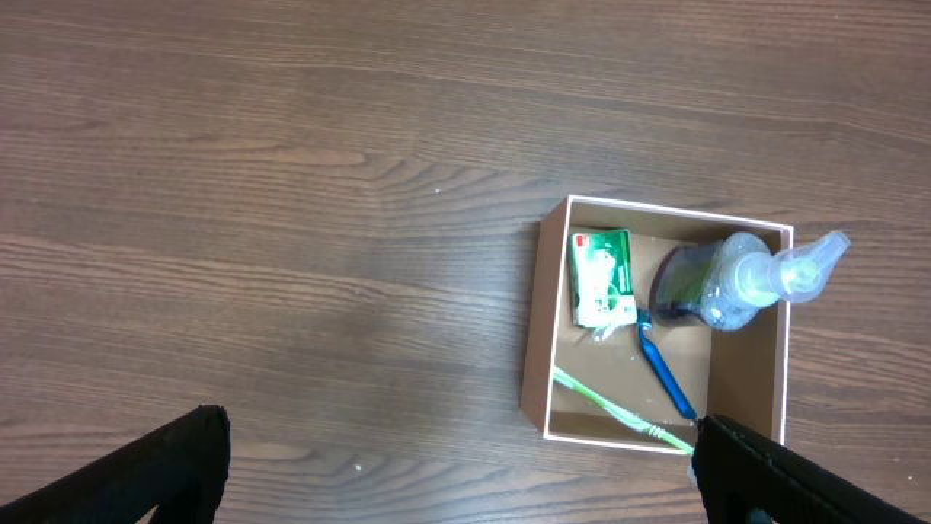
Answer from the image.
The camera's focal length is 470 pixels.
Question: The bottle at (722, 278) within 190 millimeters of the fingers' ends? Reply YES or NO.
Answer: NO

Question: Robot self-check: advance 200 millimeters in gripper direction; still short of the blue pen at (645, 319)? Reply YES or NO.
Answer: YES

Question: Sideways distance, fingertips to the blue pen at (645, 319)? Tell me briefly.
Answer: About 173 millimeters to the right.

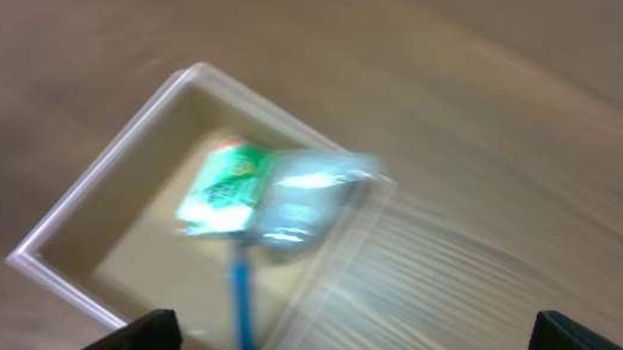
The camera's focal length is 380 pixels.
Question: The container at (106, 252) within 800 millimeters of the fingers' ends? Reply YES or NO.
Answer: YES

